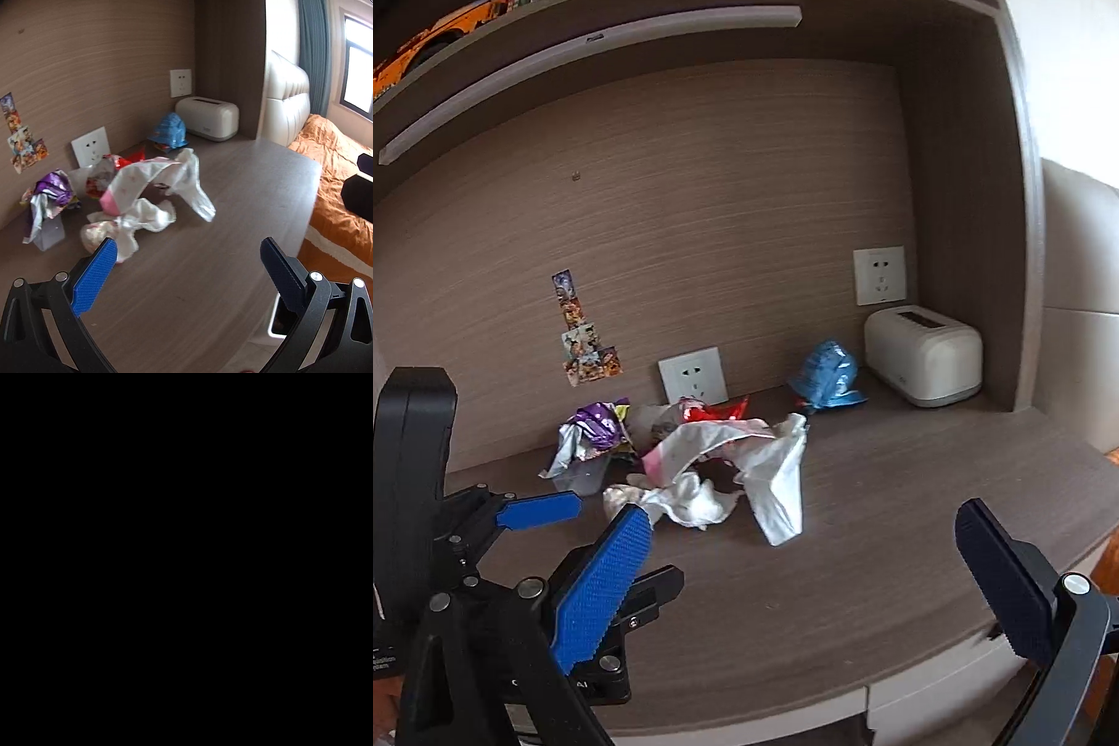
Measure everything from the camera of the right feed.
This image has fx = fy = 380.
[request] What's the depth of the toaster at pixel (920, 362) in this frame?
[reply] 439mm.
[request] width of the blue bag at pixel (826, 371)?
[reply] 89mm.
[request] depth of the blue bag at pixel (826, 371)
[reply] 463mm.
